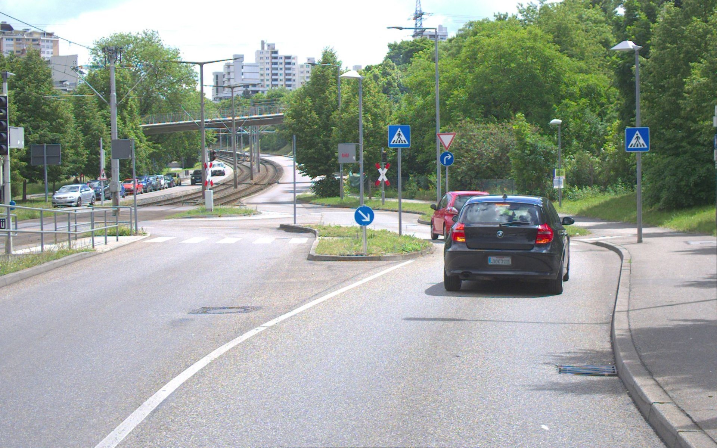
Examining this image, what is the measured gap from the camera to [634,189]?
60.4 metres

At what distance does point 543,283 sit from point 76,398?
9.79 m

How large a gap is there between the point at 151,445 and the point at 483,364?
432 cm

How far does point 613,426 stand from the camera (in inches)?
333

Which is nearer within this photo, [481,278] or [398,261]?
[481,278]

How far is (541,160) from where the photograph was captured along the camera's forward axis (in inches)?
2421

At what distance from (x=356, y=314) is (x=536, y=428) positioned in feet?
23.3

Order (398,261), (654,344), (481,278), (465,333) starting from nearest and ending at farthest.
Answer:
(654,344) < (465,333) < (481,278) < (398,261)

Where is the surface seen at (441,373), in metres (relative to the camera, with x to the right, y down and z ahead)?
(0.72, 1.28, 10.71)

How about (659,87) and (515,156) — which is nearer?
(659,87)

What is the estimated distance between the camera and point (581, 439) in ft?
26.4

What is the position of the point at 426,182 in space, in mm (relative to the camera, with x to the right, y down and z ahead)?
(4250, -2250, 77278)

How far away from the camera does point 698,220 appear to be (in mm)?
40117

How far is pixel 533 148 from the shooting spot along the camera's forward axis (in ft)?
204

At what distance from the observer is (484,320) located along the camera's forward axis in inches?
588

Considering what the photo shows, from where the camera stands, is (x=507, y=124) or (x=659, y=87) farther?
(x=507, y=124)

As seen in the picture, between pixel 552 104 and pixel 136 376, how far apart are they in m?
68.9

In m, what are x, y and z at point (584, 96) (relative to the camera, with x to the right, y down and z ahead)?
(14.18, -7.60, 79.51)

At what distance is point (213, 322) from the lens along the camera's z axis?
47.8ft

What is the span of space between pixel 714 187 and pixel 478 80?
35214 mm

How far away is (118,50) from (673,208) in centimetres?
2850

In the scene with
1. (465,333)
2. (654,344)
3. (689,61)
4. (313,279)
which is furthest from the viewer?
(689,61)

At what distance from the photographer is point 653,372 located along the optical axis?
10.2 m
